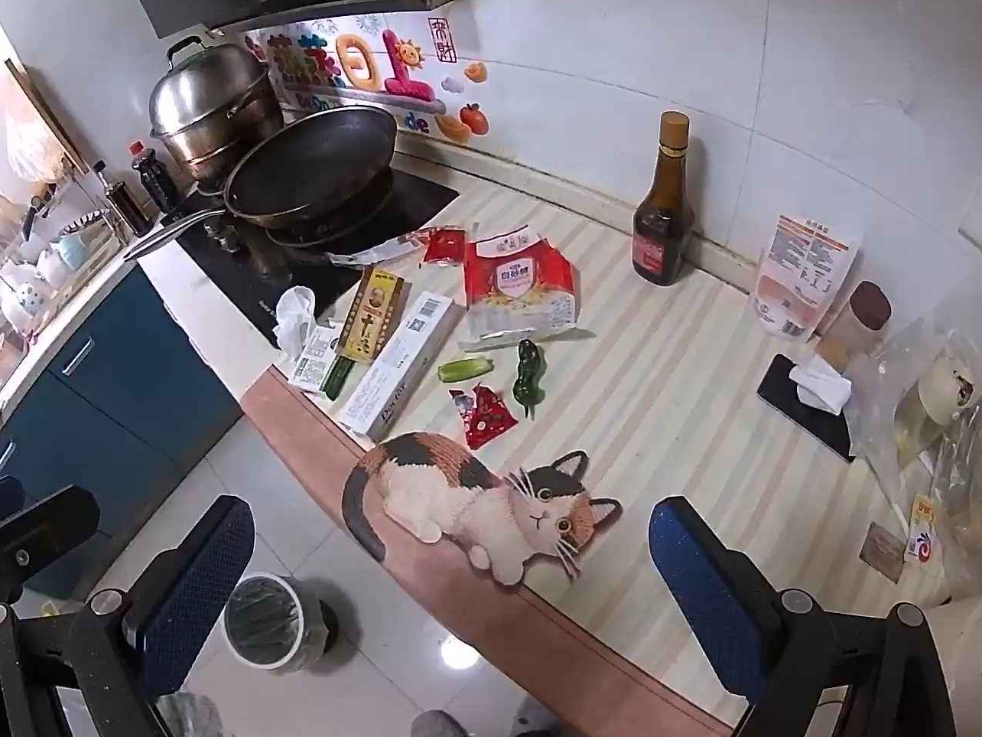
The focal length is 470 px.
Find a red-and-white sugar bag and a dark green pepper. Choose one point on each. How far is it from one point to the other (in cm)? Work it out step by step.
Red-and-white sugar bag: at (521, 297), depth ~ 62.9 cm
Dark green pepper: at (526, 373), depth ~ 56.4 cm
Gap across the image ~ 10.2 cm
Depth gap = 62.9 - 56.4 = 6.5 cm
Straight-line distance = sqrt(gap across the image**2 + depth gap**2) = sqrt(10.2**2 + 6.5**2) = 12.1 cm
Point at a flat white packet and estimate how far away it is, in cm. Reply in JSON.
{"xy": [314, 358], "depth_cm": 63.0}
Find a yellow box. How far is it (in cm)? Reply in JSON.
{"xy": [372, 312], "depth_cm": 64.5}
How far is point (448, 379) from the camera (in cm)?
58.4
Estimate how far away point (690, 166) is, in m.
0.506
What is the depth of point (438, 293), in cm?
67.7
